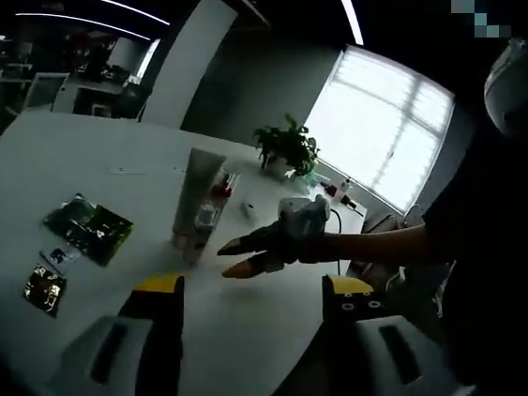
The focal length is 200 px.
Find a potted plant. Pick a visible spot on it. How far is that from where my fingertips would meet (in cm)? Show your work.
Where the fingertips would meet: at (251, 264), depth ≈ 12.4 cm
Potted plant: at (287, 149), depth ≈ 107.9 cm
Ahead = object depth − fingertip depth = 107.9 − 12.4 = 95.5 cm
Right of the fingertips ≈ 18.1 cm
Down from the fingertips ≈ -26.4 cm
Distance = √(ahead² + right² + down²) = √(95.5² + 18.1² + (-26.4)²) = 100.7 cm
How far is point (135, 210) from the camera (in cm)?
36.0
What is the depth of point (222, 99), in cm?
326.7
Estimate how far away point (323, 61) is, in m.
2.313
